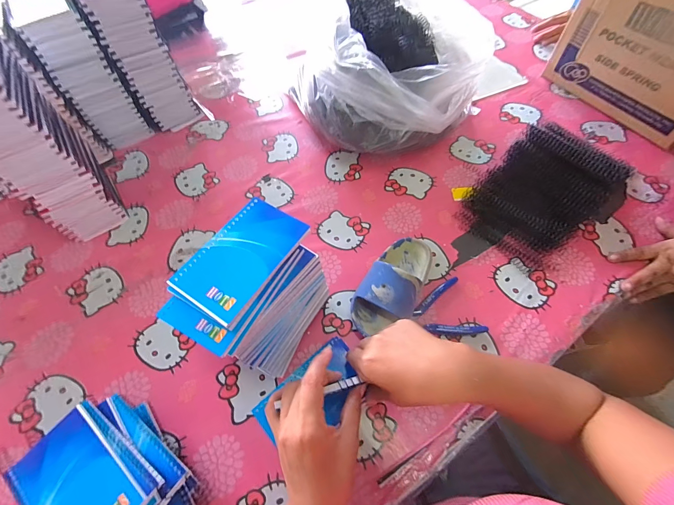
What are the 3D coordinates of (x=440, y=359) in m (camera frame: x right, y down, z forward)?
(0.091, 0.095, 0.282)

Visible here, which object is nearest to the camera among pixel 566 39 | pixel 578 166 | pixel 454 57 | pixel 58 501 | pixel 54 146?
pixel 58 501

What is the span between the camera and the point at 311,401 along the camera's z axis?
27.4cm

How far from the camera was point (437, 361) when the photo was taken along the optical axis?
0.924 feet

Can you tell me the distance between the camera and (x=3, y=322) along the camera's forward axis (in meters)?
0.491

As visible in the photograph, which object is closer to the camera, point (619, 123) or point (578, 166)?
point (578, 166)

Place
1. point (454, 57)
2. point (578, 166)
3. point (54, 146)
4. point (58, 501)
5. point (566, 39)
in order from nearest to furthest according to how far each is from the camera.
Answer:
point (58, 501) → point (54, 146) → point (578, 166) → point (454, 57) → point (566, 39)

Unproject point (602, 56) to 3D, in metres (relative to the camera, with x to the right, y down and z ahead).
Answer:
(0.522, -0.385, 0.628)

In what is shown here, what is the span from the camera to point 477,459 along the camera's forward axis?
22.84 inches

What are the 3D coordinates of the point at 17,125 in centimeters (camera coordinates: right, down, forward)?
(-40.2, -16.0, 40.2)

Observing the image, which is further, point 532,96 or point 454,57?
point 532,96

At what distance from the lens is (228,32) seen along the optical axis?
1075mm

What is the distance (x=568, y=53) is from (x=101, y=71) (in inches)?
36.28

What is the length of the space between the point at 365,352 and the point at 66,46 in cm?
66.5

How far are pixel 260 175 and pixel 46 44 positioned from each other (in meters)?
0.375

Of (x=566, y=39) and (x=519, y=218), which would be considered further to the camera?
(x=566, y=39)

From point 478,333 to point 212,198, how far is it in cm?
50.4

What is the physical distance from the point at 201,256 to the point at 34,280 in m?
0.407

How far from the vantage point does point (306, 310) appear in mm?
404

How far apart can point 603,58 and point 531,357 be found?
61.9cm

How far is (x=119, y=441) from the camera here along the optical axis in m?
0.342

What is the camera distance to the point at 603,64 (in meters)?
0.634

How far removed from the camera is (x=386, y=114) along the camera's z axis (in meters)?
0.532
